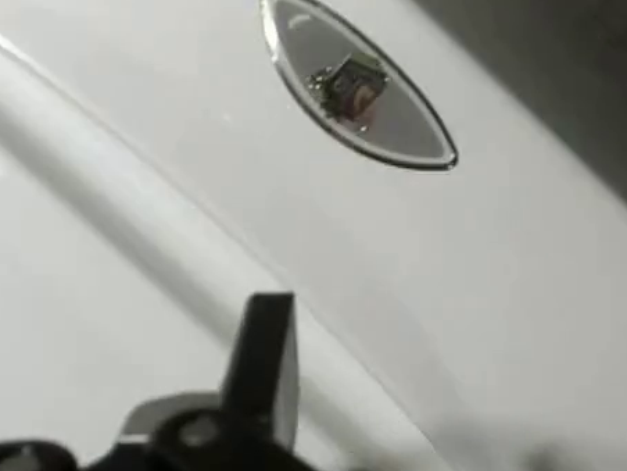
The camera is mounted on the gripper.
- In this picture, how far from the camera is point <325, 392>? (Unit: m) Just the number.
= 0.369
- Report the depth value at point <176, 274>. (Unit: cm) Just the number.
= 36.4
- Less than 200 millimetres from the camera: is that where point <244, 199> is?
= no
